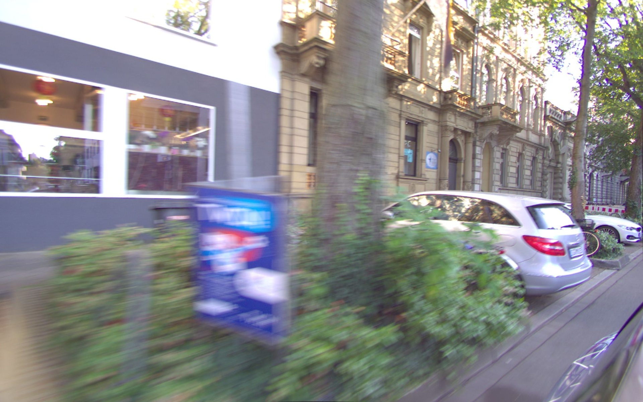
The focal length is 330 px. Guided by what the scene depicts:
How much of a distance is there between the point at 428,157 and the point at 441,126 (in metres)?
1.65

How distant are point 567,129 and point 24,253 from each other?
31.6 meters

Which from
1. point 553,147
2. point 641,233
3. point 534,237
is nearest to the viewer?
point 534,237

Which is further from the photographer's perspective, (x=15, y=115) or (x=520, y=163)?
(x=520, y=163)

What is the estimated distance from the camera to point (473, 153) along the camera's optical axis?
649 inches

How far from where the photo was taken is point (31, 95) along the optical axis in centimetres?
982

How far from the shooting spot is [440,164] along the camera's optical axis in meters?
14.7

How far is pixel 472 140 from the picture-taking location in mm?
15934

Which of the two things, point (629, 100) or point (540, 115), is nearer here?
point (629, 100)

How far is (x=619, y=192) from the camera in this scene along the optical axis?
4033 cm

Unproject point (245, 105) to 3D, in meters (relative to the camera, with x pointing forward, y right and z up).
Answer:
(2.13, -0.46, 0.57)

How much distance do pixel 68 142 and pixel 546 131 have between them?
2650 centimetres

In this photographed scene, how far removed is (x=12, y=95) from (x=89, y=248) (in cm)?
1001

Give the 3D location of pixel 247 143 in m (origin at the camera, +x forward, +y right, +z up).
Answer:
(2.11, -0.44, 0.33)

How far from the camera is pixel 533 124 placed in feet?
70.0

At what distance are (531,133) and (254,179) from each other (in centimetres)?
2398

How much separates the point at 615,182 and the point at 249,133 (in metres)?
52.1

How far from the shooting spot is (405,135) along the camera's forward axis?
42.8 ft

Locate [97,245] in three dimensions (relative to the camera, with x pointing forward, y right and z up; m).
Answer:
(3.23, -2.13, -0.45)

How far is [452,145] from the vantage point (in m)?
16.4

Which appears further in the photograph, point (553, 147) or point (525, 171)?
point (553, 147)

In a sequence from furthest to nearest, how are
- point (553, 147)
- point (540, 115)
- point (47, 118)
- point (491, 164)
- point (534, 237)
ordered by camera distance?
point (553, 147) → point (540, 115) → point (491, 164) → point (47, 118) → point (534, 237)

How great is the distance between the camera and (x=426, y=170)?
14033 mm
